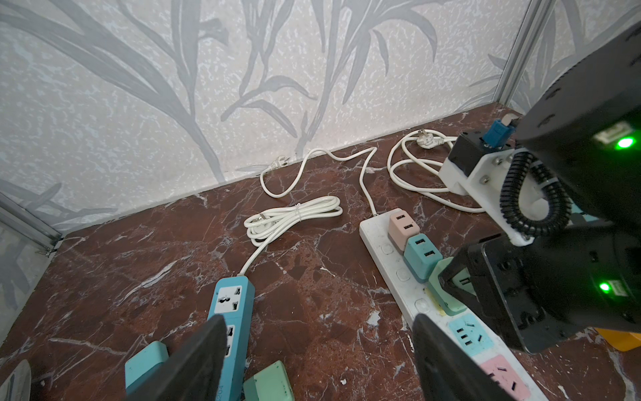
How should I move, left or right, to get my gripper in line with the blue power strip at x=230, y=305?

left

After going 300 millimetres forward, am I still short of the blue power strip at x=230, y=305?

no

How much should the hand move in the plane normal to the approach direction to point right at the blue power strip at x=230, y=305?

left by 119 millimetres; down by 172 millimetres

